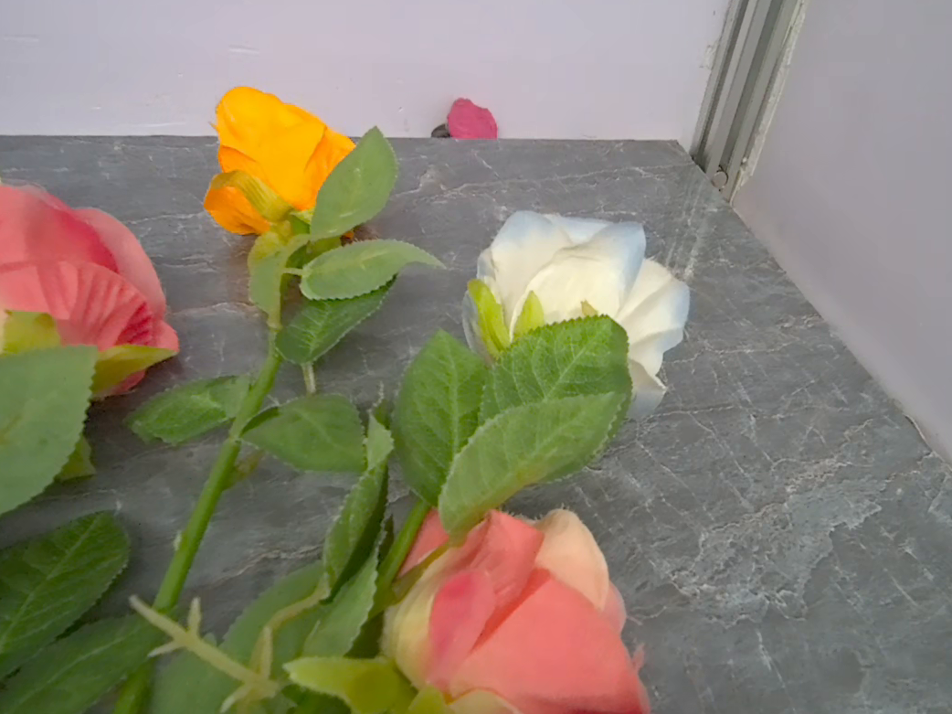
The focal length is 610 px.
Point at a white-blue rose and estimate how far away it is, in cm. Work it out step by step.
Position in the image: (557, 269)
Edge pixels: (481, 255), (680, 338)
Span in pixels = √((680 - 481)² + (338 - 255)²) = 216 px
True span ≈ 7.6 cm
Distance = focal length · true span / span in pixels = 610 · 7.6 / 216 = 21.5 cm
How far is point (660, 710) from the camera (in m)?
0.179
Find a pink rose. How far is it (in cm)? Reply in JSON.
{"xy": [502, 631], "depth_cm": 13.5}
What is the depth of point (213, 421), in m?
0.194
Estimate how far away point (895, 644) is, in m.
0.202
